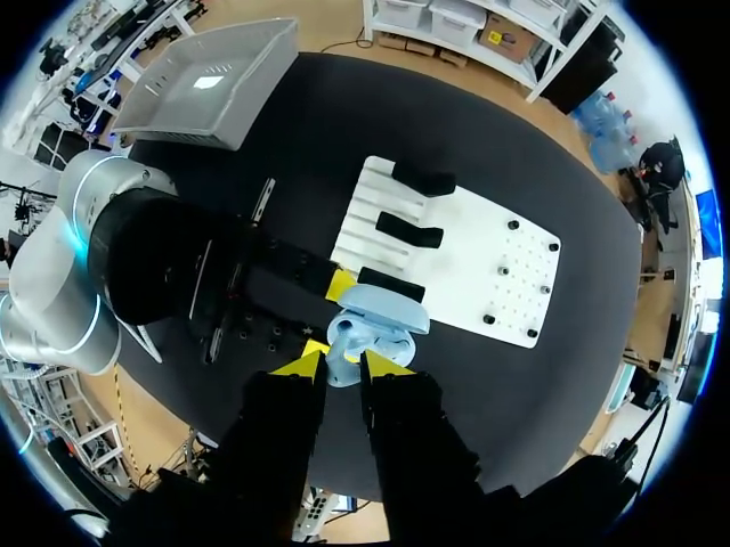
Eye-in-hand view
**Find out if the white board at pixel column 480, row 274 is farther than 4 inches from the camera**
yes

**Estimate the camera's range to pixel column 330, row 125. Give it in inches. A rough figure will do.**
11 inches

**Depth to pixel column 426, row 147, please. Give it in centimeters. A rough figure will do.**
27 centimeters

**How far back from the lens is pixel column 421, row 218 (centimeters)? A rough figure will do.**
26 centimeters

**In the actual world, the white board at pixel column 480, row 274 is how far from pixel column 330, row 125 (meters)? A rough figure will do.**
0.26 meters

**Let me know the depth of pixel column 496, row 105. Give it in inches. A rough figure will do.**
10 inches

